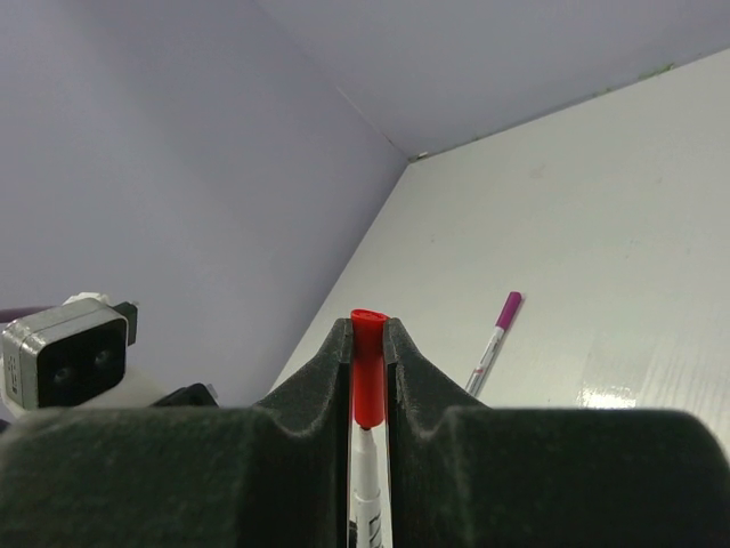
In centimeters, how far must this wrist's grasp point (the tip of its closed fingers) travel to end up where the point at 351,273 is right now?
66.5

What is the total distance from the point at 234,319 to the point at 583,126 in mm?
608

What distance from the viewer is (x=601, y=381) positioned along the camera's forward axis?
13.37 inches

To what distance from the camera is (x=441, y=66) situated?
71.4cm

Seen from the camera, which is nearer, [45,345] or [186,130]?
[45,345]

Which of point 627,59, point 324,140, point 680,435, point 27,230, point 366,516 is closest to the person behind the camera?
point 680,435

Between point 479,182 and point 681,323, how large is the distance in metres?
0.395

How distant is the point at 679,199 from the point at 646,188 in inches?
1.54

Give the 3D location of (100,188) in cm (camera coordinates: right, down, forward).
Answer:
(-41.1, -13.8, 67.0)

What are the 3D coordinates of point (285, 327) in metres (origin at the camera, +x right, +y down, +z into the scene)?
(-0.159, 0.086, 0.822)

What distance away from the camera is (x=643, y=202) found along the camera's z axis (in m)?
0.413

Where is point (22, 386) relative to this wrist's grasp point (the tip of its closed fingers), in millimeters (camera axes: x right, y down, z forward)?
(-143, 28, 33)

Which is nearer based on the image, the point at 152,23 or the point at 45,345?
the point at 45,345

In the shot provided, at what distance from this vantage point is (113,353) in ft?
0.677

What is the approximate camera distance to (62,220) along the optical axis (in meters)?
0.644

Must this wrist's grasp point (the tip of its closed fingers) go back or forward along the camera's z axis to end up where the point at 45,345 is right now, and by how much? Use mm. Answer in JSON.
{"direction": "forward", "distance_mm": 26}

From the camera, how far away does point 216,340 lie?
2.491ft

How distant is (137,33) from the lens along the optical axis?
0.694 metres

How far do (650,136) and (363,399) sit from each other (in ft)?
1.513

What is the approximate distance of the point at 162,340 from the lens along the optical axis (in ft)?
2.350

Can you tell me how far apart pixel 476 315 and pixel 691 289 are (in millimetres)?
208

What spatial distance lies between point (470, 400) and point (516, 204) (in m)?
0.522

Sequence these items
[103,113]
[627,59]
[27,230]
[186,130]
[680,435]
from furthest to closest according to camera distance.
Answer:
1. [186,130]
2. [103,113]
3. [27,230]
4. [627,59]
5. [680,435]

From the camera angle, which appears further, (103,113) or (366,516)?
(103,113)

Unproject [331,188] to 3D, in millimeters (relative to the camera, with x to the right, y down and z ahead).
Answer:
(-80, -177, 870)

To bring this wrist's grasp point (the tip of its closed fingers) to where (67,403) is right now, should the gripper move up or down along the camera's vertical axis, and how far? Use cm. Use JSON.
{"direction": "down", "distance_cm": 3.8}

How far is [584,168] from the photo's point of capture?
50.6 centimetres
